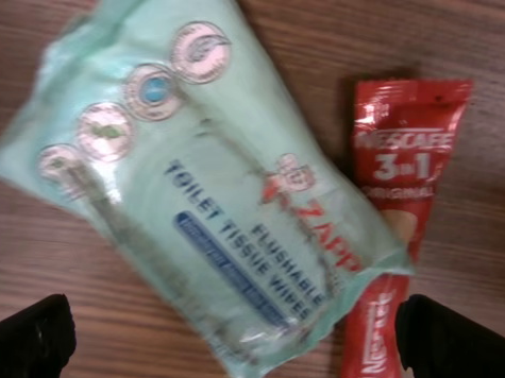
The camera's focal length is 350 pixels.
The separation between the fingertips and the red sachet measures 0.08 m.
